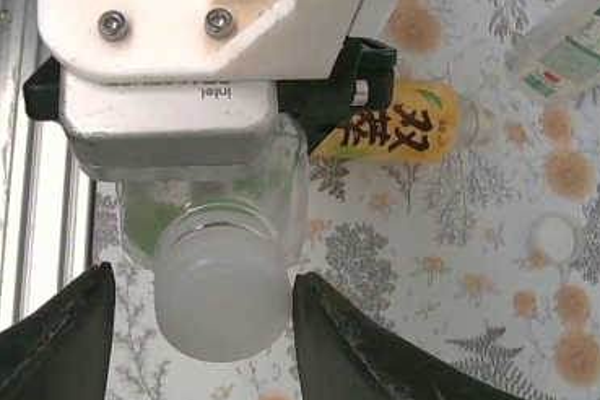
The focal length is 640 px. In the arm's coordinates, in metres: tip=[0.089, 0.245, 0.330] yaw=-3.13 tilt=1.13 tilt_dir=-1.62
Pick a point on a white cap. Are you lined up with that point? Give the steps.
White cap: pixel (223, 282)
Spot straight below the gripper: (202, 284)
Offset right in the picture ≈ 0.004 m
Offset up in the picture ≈ 0.000 m
Picture right, in the arm's axes = (cos(yaw), sin(yaw)) = (cos(-3.13), sin(-3.13)) = (-1.000, -0.012)
Picture up, in the arm's axes = (-sin(yaw), cos(yaw)) = (0.012, -1.000)
Move = offset right * picture right + offset up * picture up = 0.004 * (-1.000, -0.012) + 0.000 * (0.012, -1.000) = (-0.004, 0.000) m
New position = tip + move = (0.089, 0.245) + (-0.004, 0.000) = (0.085, 0.245) m
Distance to move = sqrt((-0.004)^2 + 0.000^2) = 0.004 m
Lined up (within 0.02 m)? 0.004 < 0.02, so yes
